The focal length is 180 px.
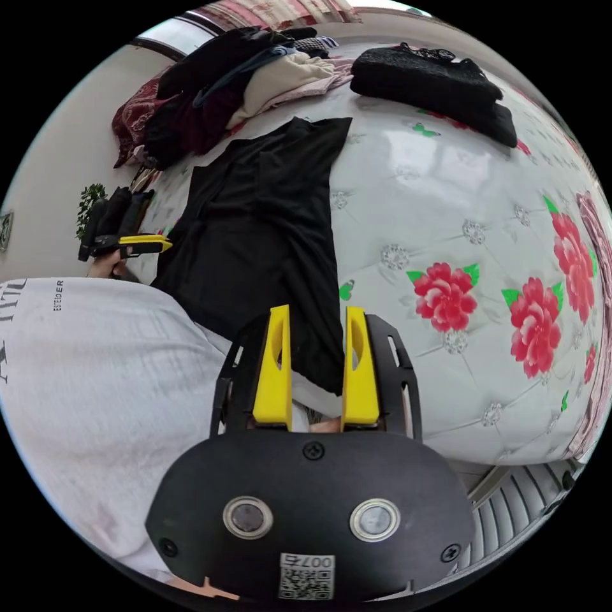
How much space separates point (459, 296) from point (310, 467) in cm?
24.7

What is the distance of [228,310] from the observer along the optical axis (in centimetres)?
29.6

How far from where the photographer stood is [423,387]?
18.6cm

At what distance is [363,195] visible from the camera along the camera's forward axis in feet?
0.747

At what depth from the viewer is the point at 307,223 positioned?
0.252 m

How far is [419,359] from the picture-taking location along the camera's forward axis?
0.631 ft

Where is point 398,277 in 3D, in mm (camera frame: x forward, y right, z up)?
(209, 118, 45)

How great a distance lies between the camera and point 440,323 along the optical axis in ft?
0.613

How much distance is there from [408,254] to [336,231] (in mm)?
106

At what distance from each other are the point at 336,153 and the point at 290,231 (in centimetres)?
17.9

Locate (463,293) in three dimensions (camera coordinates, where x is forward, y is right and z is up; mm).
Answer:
(176, 200, 24)

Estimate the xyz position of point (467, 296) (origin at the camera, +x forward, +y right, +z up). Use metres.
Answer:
(0.174, 0.207, 0.021)

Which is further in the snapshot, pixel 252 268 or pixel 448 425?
pixel 252 268

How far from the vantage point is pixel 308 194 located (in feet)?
0.831

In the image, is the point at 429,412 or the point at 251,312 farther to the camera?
the point at 251,312

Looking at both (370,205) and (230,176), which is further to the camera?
(230,176)

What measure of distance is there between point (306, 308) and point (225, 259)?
193 millimetres

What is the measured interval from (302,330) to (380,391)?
0.183 m

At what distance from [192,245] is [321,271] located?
33.1cm

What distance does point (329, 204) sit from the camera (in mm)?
245

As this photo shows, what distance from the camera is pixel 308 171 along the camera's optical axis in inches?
10.03
